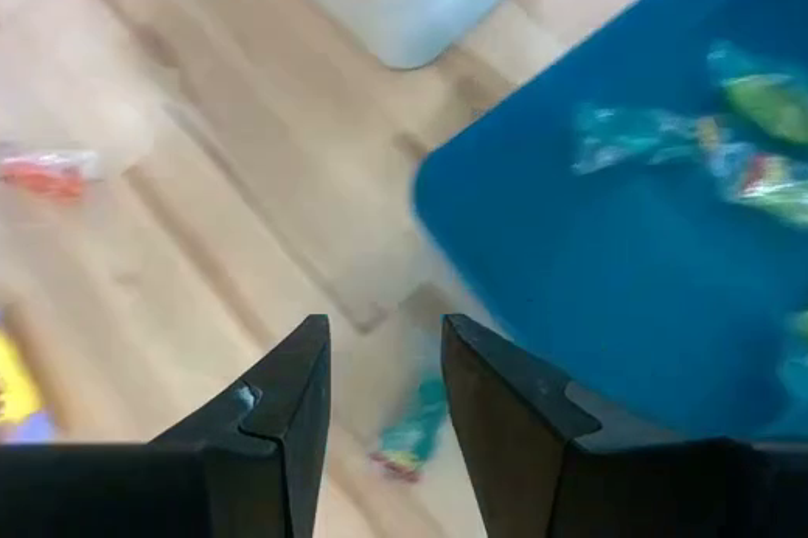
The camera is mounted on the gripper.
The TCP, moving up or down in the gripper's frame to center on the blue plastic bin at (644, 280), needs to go 1.5 inches down.
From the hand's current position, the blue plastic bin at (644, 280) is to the right.
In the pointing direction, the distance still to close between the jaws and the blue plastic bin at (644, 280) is 4.8 inches.
